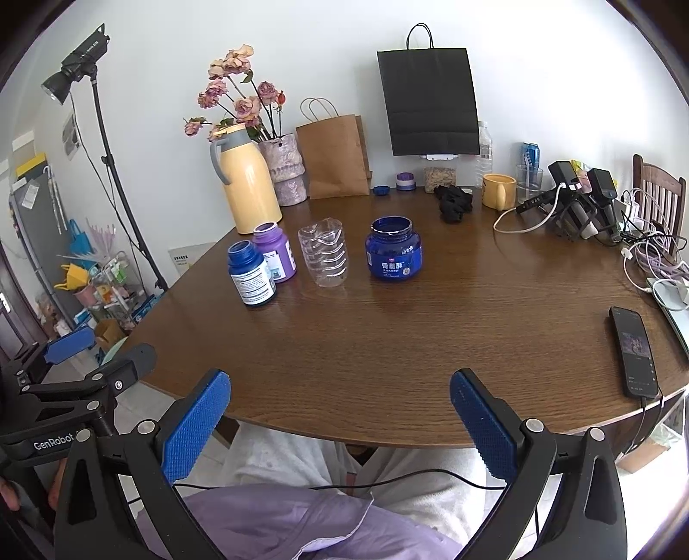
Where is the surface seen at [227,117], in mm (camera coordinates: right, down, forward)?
(-431, -655, 771)

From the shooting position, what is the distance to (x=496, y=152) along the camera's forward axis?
2.149 ft

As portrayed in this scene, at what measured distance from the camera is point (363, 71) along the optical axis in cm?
60.0

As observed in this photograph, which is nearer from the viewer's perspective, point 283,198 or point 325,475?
point 325,475

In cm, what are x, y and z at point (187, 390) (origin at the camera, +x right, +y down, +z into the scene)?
(-20.8, 13.4, 29.7)

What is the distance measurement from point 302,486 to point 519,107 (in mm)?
1067

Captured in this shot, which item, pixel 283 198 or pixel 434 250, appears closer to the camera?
pixel 434 250

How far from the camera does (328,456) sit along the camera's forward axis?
14.63 inches

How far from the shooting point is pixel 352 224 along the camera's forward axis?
61.6 cm

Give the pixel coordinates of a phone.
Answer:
[634,351]

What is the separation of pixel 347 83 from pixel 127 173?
1.261 metres

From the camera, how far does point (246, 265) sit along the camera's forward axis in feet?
1.241

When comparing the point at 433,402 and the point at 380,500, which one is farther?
the point at 380,500

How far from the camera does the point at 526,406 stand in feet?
0.659

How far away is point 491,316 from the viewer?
30.9cm

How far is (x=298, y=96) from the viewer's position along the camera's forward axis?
2.256 ft

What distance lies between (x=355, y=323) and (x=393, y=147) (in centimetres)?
55.4

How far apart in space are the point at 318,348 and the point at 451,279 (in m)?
0.227
